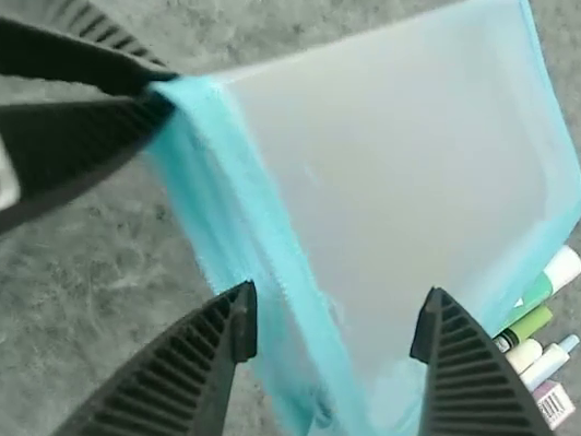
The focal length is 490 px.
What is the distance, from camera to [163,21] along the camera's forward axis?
0.225 meters

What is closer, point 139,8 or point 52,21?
point 52,21

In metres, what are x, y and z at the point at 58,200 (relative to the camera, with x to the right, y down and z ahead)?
(-0.058, -0.004, 0.124)

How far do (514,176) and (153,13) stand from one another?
19.6 cm

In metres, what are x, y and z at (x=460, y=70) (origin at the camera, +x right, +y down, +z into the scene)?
(0.086, -0.074, 0.248)

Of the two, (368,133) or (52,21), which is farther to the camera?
(368,133)

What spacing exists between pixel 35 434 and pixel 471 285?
0.640 feet

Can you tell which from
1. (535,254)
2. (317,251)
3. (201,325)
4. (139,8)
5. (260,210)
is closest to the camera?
(201,325)

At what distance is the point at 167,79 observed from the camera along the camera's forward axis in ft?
0.512

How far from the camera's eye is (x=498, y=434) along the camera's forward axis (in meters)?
0.081

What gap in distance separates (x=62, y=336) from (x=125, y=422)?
0.429 feet

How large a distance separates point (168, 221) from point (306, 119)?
0.240 ft

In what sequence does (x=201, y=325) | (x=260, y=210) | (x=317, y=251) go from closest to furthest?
(x=201, y=325) → (x=260, y=210) → (x=317, y=251)

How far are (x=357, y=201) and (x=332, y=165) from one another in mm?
19

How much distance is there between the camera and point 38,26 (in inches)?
4.75

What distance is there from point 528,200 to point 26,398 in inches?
9.87

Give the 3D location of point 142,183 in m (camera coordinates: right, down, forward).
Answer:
(-0.064, -0.015, 0.213)

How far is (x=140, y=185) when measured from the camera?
0.699 feet

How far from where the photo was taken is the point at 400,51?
0.764 feet

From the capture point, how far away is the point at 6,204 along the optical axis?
10.6 cm

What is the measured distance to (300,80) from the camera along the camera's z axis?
0.208 meters

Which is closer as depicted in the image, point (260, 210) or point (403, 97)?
point (260, 210)

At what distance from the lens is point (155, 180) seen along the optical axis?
21.5cm
